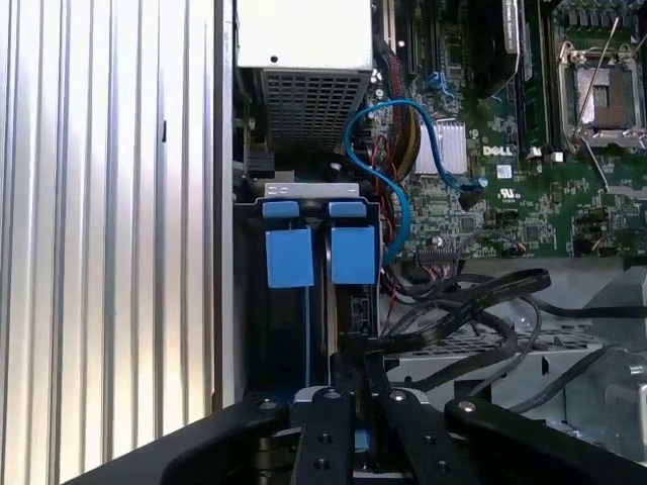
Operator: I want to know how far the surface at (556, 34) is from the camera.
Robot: 13.9in
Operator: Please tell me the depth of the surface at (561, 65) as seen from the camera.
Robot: 13.8in
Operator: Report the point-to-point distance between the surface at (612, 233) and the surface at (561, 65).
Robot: 6.1in
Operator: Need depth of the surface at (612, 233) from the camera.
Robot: 13.6in
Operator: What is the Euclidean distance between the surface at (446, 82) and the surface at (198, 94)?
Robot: 8.2in
